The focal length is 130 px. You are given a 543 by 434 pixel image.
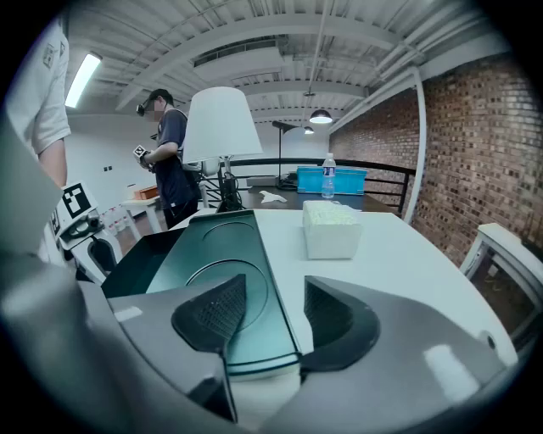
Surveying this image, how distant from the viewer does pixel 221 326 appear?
7.5 cm

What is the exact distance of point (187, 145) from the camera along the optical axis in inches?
9.99

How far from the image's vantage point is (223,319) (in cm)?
7.8

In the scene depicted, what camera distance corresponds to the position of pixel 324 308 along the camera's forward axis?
0.074m

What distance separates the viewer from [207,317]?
0.206ft
